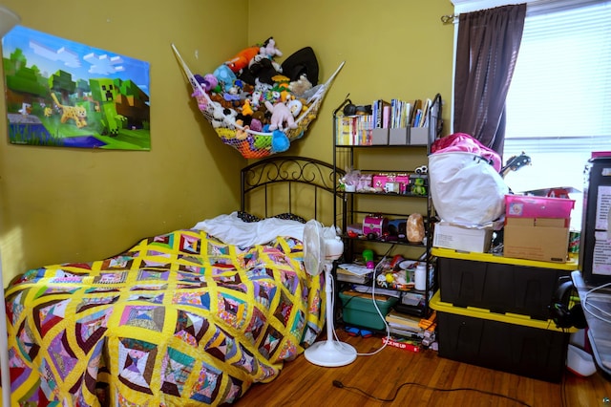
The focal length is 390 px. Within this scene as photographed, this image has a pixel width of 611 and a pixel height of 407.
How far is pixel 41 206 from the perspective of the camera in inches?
84.4

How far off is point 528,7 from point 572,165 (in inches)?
39.8

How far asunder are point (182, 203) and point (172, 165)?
11.6 inches

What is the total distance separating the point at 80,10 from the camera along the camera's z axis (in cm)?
224

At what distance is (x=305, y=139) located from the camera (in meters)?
3.30

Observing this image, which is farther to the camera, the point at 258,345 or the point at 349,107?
the point at 349,107

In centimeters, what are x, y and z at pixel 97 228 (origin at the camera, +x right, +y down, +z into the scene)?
(-128, 16, 243)

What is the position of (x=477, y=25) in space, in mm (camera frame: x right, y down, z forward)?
(1102, -1138, 2521)

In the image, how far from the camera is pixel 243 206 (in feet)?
11.7

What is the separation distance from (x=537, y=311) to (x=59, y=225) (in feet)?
8.77

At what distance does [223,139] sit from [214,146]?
317 mm

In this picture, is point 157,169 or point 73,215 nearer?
point 73,215

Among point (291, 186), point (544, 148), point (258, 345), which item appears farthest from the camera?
point (291, 186)

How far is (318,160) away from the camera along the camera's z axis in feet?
10.6

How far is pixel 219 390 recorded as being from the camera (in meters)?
1.79

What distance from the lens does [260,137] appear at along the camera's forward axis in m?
2.93

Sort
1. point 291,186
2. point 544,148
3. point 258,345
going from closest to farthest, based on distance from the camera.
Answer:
point 258,345
point 544,148
point 291,186

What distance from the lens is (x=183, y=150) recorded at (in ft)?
9.82

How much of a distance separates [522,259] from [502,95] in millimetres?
1030

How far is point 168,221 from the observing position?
2896 mm

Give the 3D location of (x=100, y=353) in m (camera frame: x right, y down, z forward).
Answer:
(-0.79, 0.58, 1.52)

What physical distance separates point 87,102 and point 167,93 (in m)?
0.63
